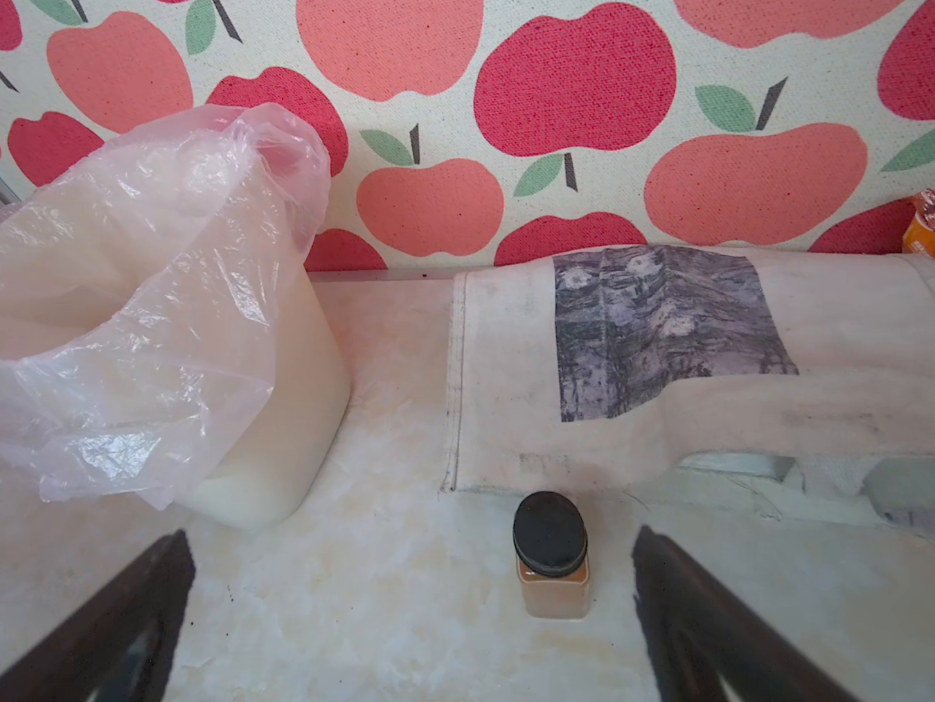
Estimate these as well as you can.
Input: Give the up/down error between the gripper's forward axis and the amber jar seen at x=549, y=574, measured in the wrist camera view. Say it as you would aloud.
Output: seven inches down
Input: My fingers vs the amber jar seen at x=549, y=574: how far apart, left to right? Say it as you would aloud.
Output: three inches right
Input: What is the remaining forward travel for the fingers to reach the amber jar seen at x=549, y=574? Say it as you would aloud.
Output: four inches
